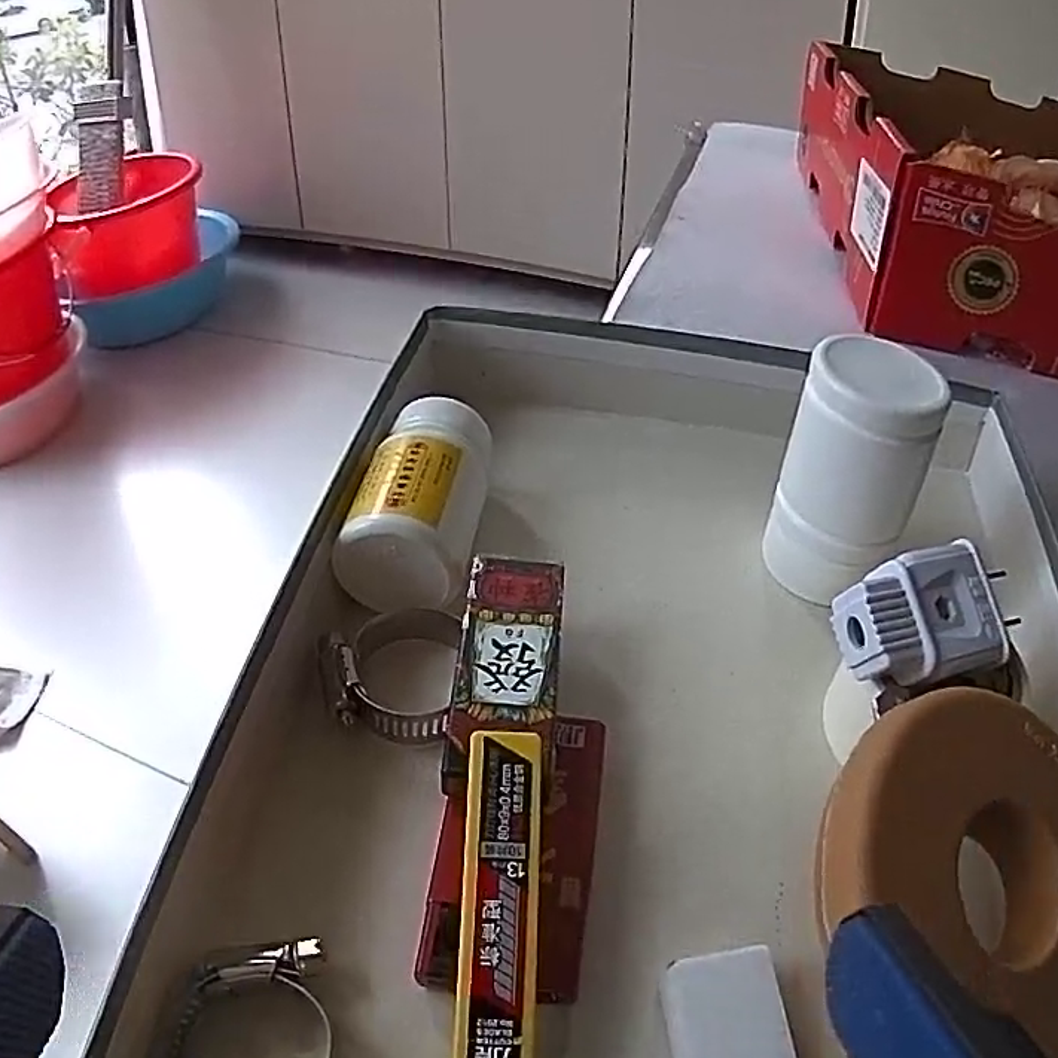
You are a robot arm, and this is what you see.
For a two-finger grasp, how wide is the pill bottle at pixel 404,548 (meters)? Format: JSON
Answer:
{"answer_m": 0.033}
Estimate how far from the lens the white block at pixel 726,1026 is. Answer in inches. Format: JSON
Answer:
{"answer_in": 6.5}
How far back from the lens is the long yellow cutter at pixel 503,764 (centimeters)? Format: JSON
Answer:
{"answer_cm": 18.2}
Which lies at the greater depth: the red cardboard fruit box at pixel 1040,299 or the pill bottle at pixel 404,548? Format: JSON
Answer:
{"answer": "red cardboard fruit box"}
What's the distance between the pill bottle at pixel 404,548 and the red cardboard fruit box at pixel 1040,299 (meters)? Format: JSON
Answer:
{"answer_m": 0.314}
